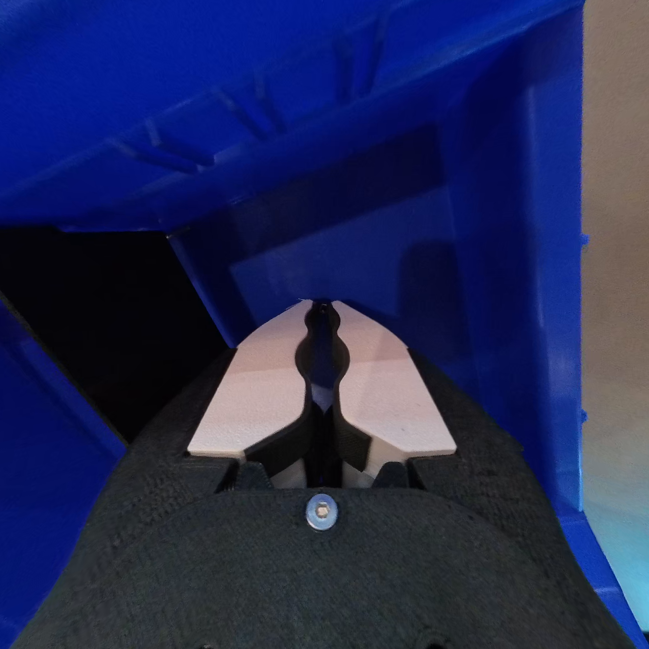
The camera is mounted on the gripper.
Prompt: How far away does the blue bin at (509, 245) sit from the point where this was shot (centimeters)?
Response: 9.9 centimeters.

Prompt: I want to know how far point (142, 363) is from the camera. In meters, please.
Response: 0.092 meters.

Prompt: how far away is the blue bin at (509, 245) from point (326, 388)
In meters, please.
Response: 0.117 meters.

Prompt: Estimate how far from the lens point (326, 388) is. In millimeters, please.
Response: 167 millimeters.

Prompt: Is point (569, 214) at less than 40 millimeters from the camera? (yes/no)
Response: No.

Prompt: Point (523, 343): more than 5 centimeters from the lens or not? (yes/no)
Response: Yes.

